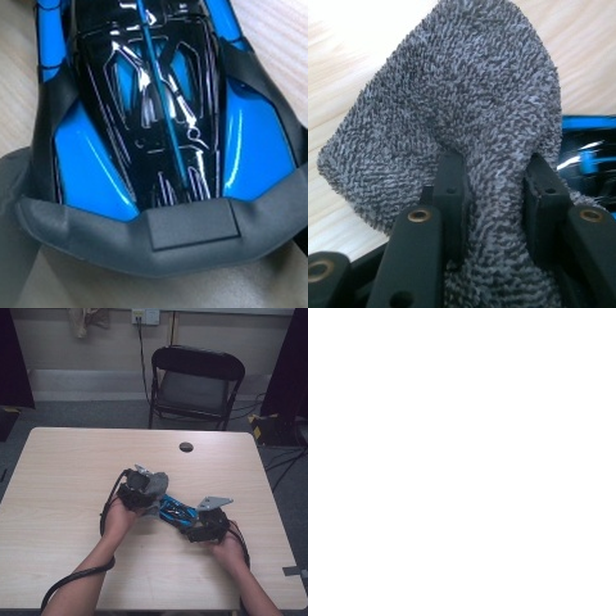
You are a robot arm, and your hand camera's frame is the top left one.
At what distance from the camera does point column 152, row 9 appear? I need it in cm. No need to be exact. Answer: Around 8 centimeters
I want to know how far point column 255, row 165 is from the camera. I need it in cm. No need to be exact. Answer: Around 7 centimeters
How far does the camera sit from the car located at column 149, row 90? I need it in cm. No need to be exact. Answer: Around 8 centimeters
